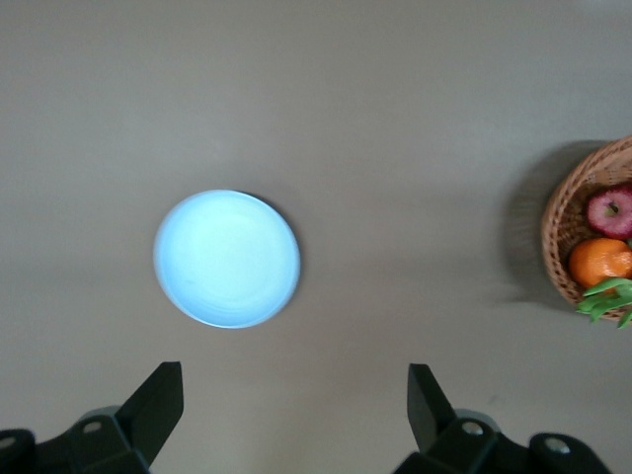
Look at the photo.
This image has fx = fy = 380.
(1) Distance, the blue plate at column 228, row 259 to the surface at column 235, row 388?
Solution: Approximately 0.212 m.
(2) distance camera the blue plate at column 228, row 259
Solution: It's about 0.553 m away.
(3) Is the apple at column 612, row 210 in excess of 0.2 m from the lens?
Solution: yes
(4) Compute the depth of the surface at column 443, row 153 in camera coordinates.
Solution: It's 0.529 m away.
